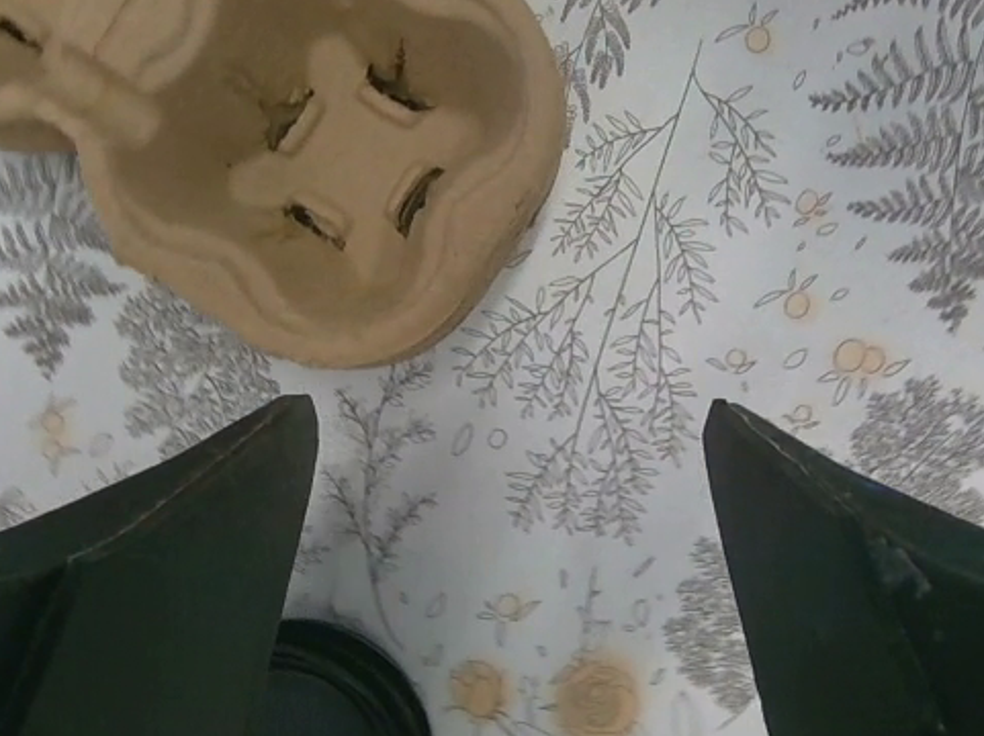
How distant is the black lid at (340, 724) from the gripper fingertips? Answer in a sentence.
The black lid at (340, 724) sits 5.4 in from the gripper's fingertips.
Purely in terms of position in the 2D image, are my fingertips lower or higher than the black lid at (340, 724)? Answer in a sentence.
The fingertips are higher in the 2D image.
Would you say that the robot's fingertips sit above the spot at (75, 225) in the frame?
No.
